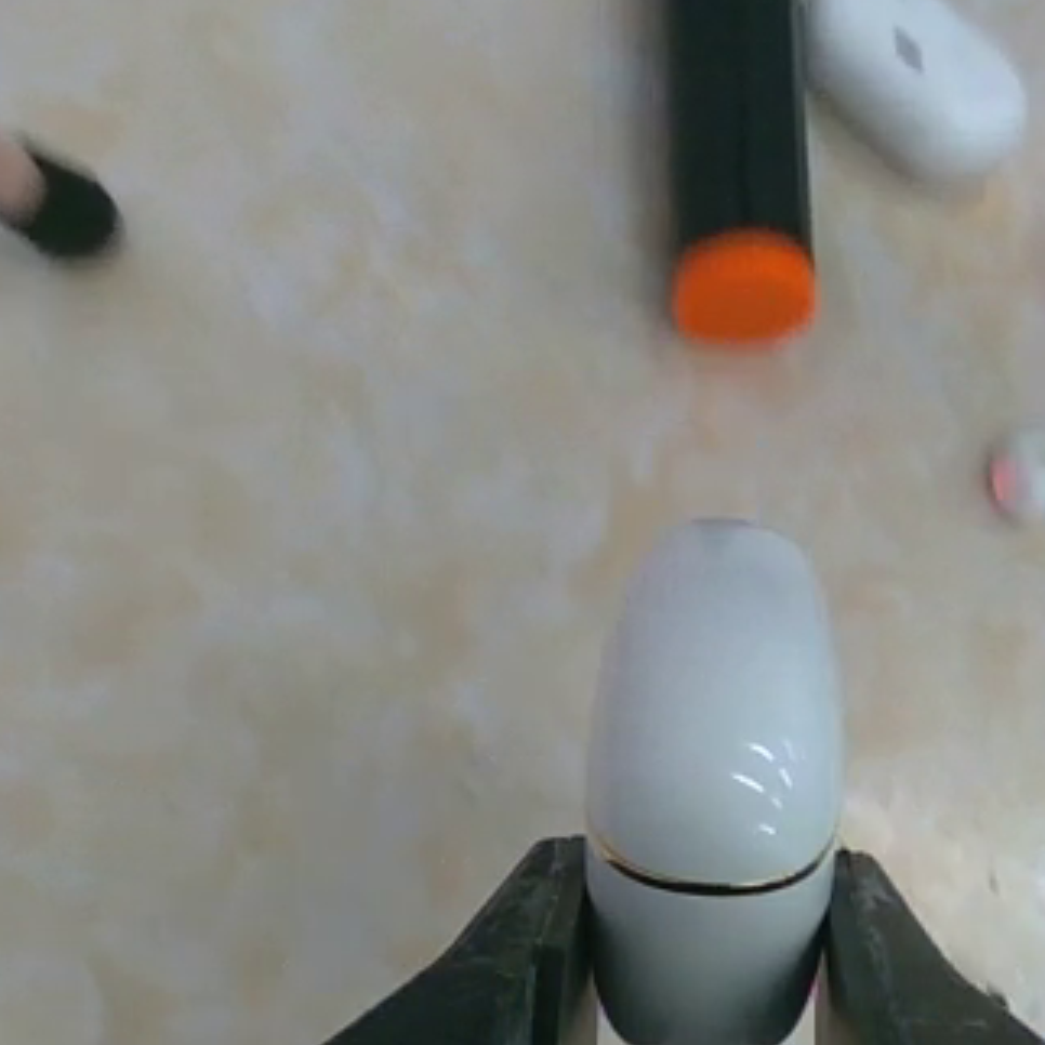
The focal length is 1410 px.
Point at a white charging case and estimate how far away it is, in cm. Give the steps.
Position in the image: (712, 780)
Edge pixels: (589, 793), (838, 793)
Size in the image = 838 - 589 = 249 px
Real size ≈ 2.2 cm
Distance from the camera = focal length × real size / size in the image = 1410 × 2.2 / 249 = 12.5 cm
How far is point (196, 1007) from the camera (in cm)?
26.9
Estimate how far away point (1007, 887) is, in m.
0.31
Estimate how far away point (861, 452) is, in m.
0.34
